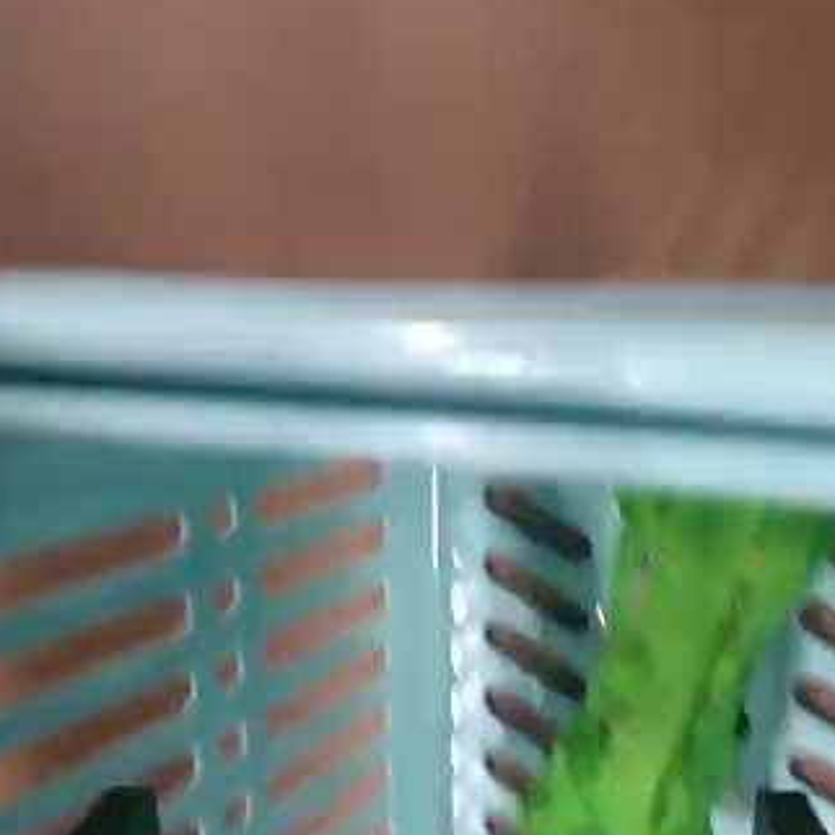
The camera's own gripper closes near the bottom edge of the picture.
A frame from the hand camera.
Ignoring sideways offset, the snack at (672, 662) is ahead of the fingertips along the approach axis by 9.4 cm.
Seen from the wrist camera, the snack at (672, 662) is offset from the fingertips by 4.6 cm right.
